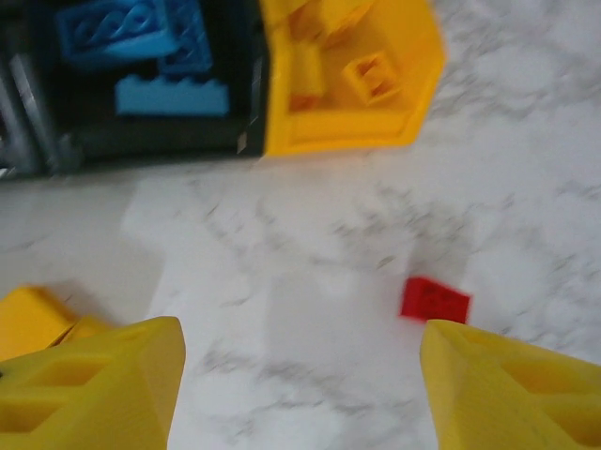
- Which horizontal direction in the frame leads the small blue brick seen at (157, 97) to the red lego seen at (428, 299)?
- right
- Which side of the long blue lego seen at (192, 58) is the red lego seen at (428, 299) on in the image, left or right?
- right
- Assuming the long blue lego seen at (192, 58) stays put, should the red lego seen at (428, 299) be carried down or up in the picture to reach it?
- up
